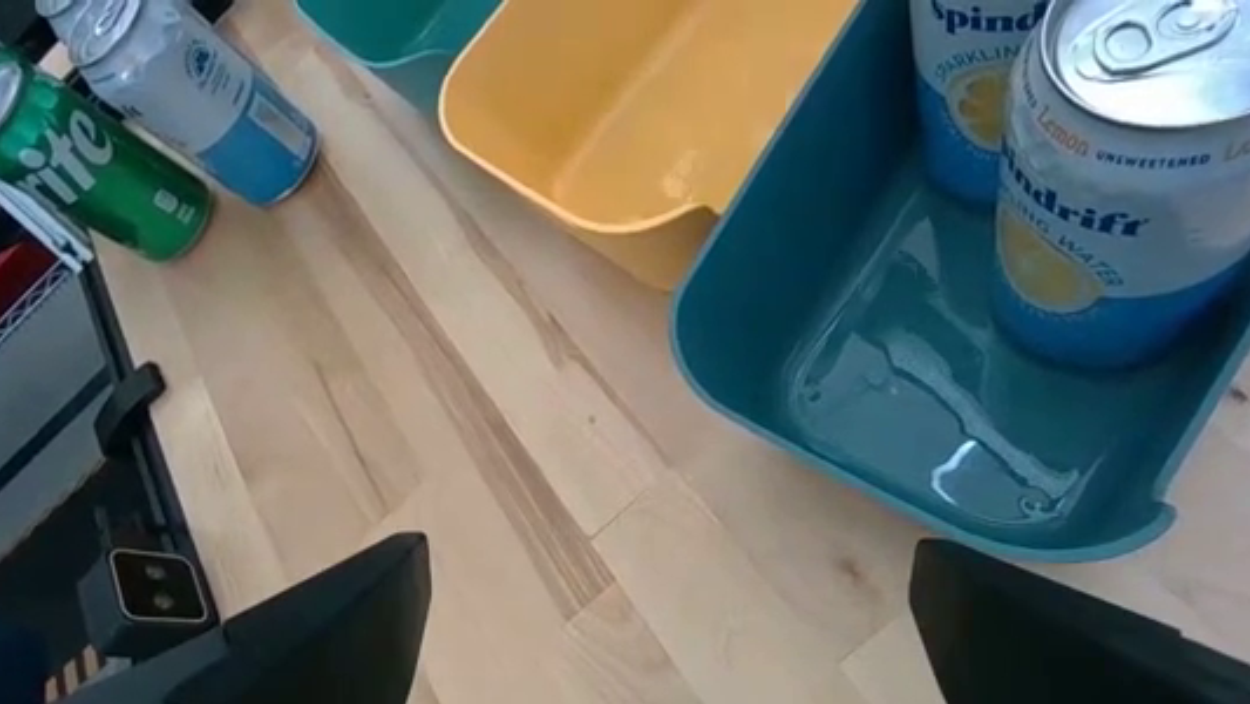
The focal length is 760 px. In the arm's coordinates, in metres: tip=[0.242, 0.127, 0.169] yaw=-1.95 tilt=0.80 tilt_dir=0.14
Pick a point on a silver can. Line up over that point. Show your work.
Silver can: at (1178, 95)
Going straight down, the gripper lands at: (868, 625)
Offset right in the image ≈ 0.090 m
Offset up in the image ≈ 0.098 m
Image right, in the arm's axes = (cos(yaw), sin(yaw)) = (cos(-1.95), sin(-1.95)) = (-0.370, -0.929)
Image up, in the arm's axes = (-sin(yaw), cos(yaw)) = (0.929, -0.370)
Move = offset right * image right + offset up * image up = 0.090 * (-0.370, -0.929) + 0.098 * (0.929, -0.370) = (0.058, -0.120) m
Target = tip + move = (0.242, 0.127) + (0.058, -0.120) = (0.300, 0.007) m
Length of the move = sqrt(0.058^2 + (-0.120)^2) = 0.133 m
Already lined up (within 0.02 m)? 0.133 >= 0.02, so no
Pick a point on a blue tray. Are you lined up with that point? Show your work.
Blue tray: at (845, 350)
Going straight down, the gripper lands at: (868, 625)
Offset right in the image ≈ 0.002 m
Offset up in the image ≈ 0.102 m
Image right, in the arm's axes = (cos(yaw), sin(yaw)) = (cos(-1.95), sin(-1.95)) = (-0.370, -0.929)
Image up, in the arm's axes = (-sin(yaw), cos(yaw)) = (0.929, -0.370)
Move = offset right * image right + offset up * image up = 0.002 * (-0.370, -0.929) + 0.102 * (0.929, -0.370) = (0.094, -0.040) m
Target = tip + move = (0.242, 0.127) + (0.094, -0.040) = (0.336, 0.087) m
Length of the move = sqrt(0.094^2 + (-0.040)^2) = 0.102 m
Lined up (within 0.02 m)? 0.102 >= 0.02, so no
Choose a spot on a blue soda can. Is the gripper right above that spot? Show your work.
Blue soda can: at (162, 69)
Going straight down, the gripper lands at: (868, 625)
Offset right in the image ≈ -0.297 m
Offset up in the image ≈ 0.277 m
Image right, in the arm's axes = (cos(yaw), sin(yaw)) = (cos(-1.95), sin(-1.95)) = (-0.370, -0.929)
Image up, in the arm's axes = (-sin(yaw), cos(yaw)) = (0.929, -0.370)
Move = offset right * image right + offset up * image up = -0.297 * (-0.370, -0.929) + 0.277 * (0.929, -0.370) = (0.367, 0.173) m
Target = tip + move = (0.242, 0.127) + (0.367, 0.173) = (0.609, 0.300) m
Length of the move = sqrt(0.367^2 + 0.173^2) = 0.406 m
Lined up (within 0.02 m)? 0.406 >= 0.02, so no
